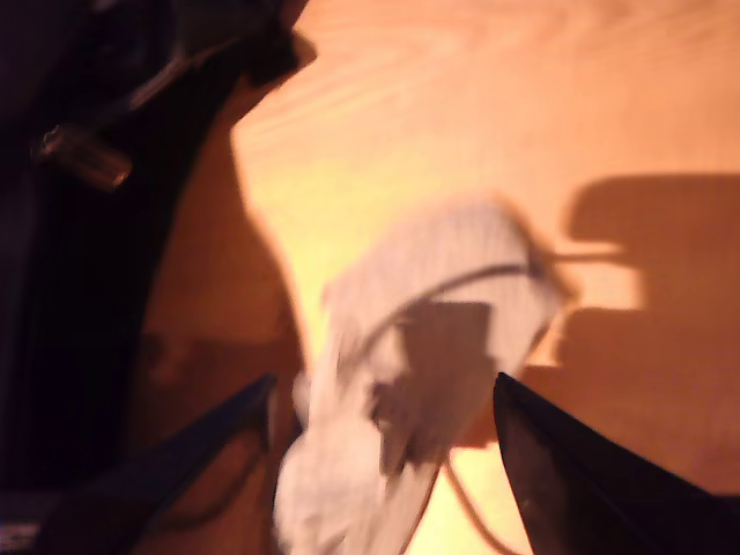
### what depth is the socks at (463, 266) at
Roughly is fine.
24 cm

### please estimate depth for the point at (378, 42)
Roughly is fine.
26 cm

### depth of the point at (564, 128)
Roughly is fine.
24 cm

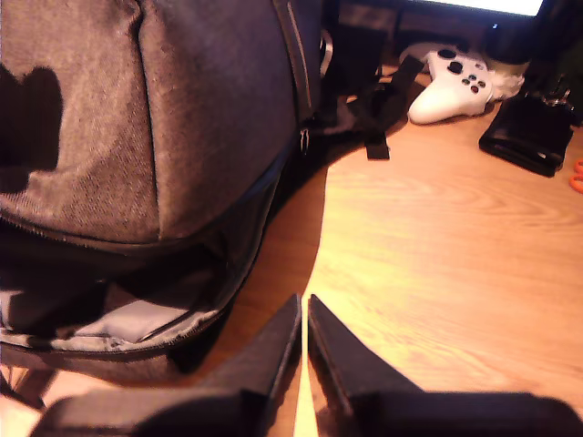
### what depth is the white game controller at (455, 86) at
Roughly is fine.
51 cm

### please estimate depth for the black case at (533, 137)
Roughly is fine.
48 cm

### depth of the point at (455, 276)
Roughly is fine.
40 cm

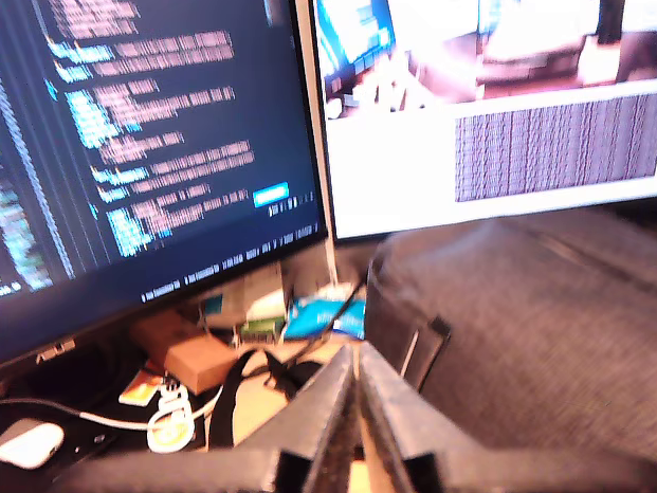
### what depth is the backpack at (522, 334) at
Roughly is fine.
31 cm

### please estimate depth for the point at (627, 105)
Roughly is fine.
58 cm

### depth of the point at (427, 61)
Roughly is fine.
54 cm

